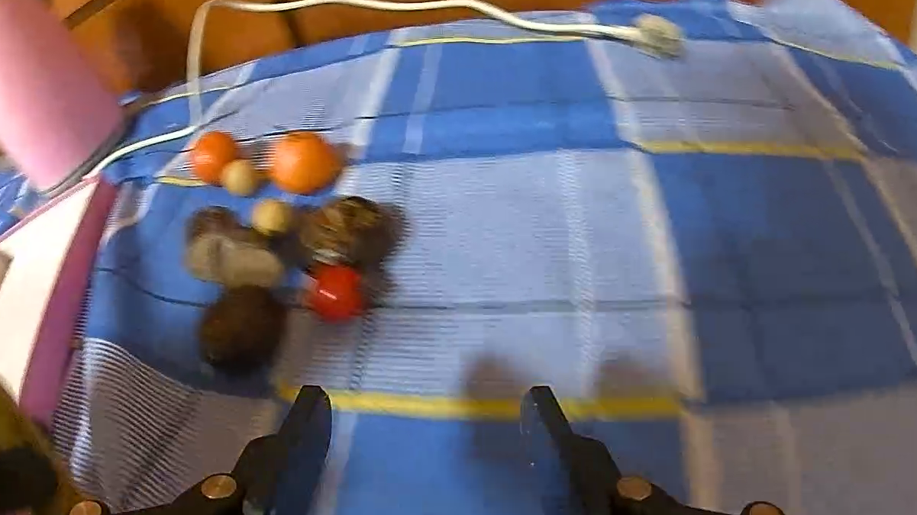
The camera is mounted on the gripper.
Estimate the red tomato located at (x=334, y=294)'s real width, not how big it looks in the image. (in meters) 0.025 meters
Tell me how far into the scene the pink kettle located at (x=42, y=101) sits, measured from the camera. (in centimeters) 32.8 centimeters
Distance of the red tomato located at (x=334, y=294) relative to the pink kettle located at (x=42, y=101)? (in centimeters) 40.3 centimeters
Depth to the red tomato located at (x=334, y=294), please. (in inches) 8.0 inches
